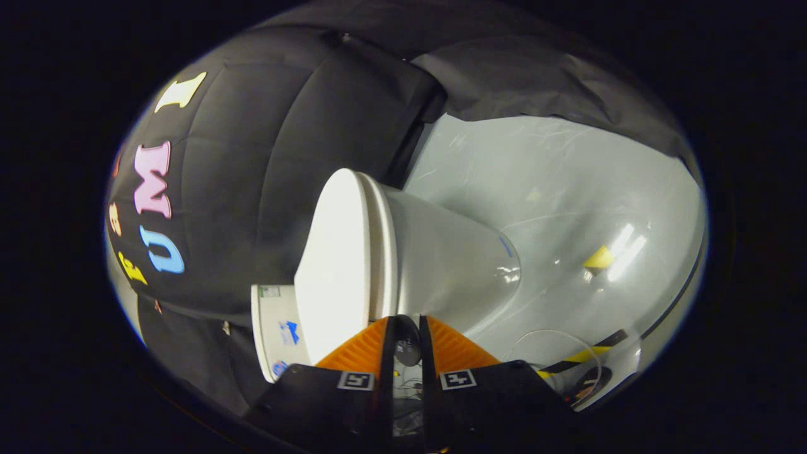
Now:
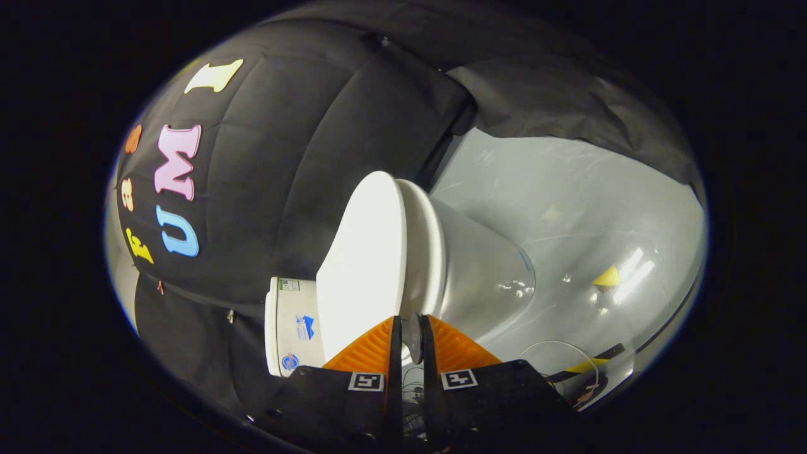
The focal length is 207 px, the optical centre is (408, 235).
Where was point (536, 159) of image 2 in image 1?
[510, 140]
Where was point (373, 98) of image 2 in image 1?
[334, 93]
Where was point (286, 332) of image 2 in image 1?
[272, 339]
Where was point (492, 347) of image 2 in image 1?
[483, 340]
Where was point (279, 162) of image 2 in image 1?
[247, 169]
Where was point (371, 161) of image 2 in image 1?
[338, 158]
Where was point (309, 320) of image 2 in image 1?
[292, 325]
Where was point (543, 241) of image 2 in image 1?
[526, 225]
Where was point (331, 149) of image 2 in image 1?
[297, 150]
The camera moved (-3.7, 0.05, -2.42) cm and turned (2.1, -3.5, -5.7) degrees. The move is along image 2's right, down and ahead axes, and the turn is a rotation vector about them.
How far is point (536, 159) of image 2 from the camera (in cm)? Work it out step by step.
Same point in image 1: (510, 140)
Lens distortion: too large to triangulate
Depth ≈ 49.9 cm
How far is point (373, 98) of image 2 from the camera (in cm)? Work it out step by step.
Same point in image 1: (334, 93)
Lens distortion: too large to triangulate
Depth ≈ 50.5 cm
